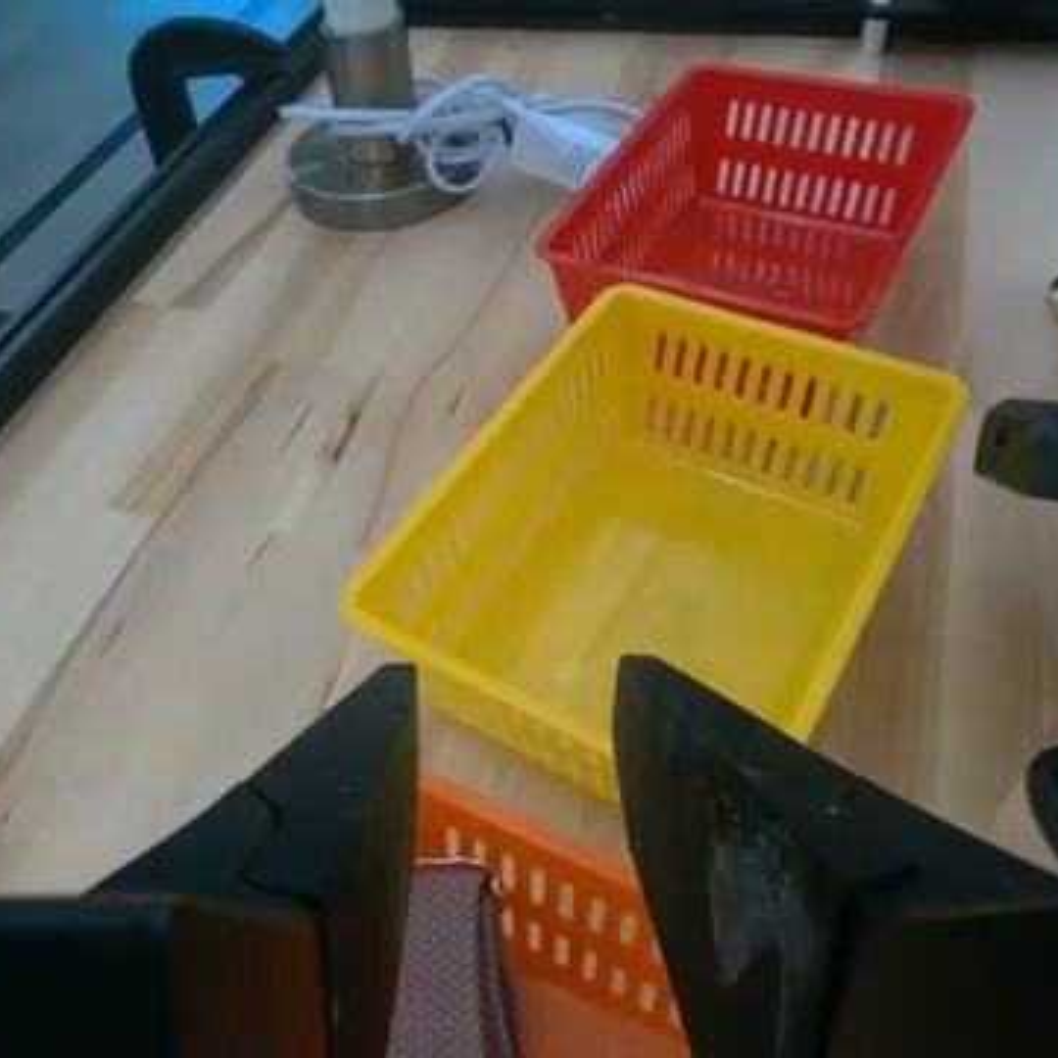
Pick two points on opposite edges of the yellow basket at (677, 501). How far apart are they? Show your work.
Real size ≈ 14.3 cm
Opposite edges: (532, 758), (743, 319)
Apparent size = √((743 - 532)² + (758 - 319)²) = 487 px
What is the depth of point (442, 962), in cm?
19.6
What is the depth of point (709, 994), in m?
0.080
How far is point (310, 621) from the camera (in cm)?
31.0
